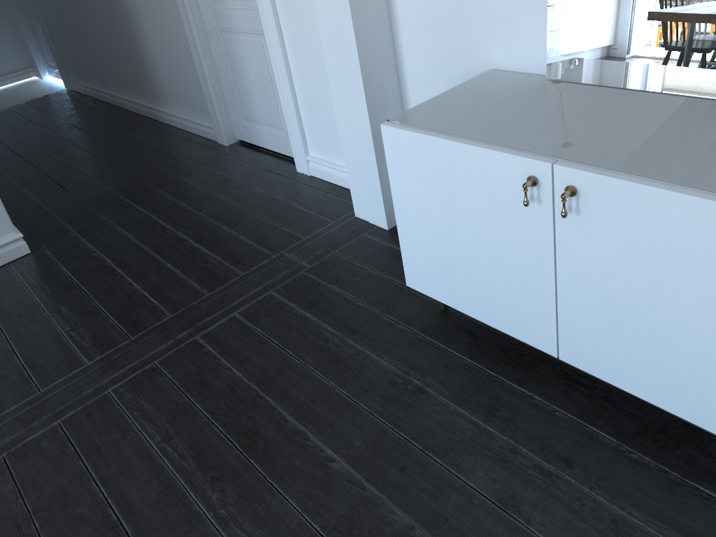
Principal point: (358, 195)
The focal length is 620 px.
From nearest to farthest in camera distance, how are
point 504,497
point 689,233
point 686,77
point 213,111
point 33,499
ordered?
point 689,233 → point 504,497 → point 686,77 → point 33,499 → point 213,111

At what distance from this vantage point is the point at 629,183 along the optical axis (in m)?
1.33

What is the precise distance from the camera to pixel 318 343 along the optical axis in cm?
216

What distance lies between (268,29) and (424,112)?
389cm

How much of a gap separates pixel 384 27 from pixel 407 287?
3.39 feet

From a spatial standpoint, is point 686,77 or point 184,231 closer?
point 686,77

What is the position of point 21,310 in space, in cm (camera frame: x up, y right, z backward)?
(-50, -147, -269)

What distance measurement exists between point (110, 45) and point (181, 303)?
10.7 ft

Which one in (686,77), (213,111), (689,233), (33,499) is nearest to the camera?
(689,233)

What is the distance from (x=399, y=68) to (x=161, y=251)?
1420 millimetres

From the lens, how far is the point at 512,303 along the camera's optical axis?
1785mm

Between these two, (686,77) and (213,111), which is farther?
(213,111)

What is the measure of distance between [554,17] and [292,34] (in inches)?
58.6

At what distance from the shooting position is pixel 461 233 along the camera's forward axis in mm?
1823

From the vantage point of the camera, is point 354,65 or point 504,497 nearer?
point 504,497

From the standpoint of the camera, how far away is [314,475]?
168 cm

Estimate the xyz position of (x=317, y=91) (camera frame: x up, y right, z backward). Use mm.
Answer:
(517, -205, -3083)

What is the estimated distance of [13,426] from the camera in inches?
80.3

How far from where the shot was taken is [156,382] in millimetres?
2118

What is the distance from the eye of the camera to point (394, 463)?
1.66 m

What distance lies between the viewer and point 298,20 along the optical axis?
2949 millimetres

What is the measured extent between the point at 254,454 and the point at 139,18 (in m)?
3.49

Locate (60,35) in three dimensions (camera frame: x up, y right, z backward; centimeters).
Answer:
(154, -287, -594)
